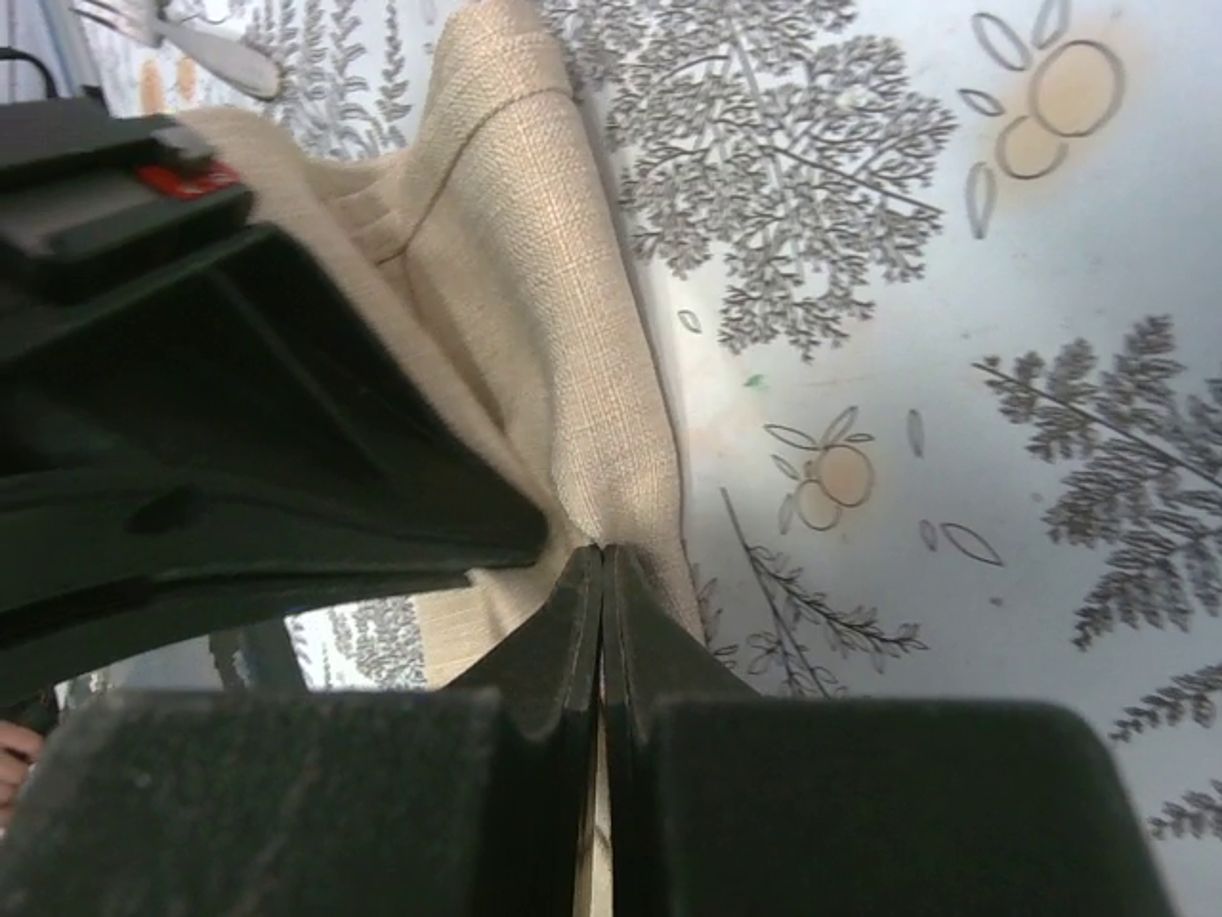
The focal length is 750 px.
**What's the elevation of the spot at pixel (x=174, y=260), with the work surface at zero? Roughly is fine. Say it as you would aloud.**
Eight centimetres.

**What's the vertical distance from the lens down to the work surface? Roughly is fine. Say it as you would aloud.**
Eleven centimetres.

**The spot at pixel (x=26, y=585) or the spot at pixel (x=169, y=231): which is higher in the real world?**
The spot at pixel (x=26, y=585).

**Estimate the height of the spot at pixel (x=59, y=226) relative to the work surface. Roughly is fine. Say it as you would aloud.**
Nine centimetres.

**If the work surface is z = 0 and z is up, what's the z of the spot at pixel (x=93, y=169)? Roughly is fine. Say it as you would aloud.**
Eight centimetres.

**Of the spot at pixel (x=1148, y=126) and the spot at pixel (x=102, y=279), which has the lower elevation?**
The spot at pixel (x=1148, y=126).

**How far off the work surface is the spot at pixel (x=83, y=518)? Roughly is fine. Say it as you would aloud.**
Ten centimetres.

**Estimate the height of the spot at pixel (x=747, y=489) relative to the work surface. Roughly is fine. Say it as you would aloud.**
Zero centimetres.

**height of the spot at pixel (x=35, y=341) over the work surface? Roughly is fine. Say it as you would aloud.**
Ten centimetres.

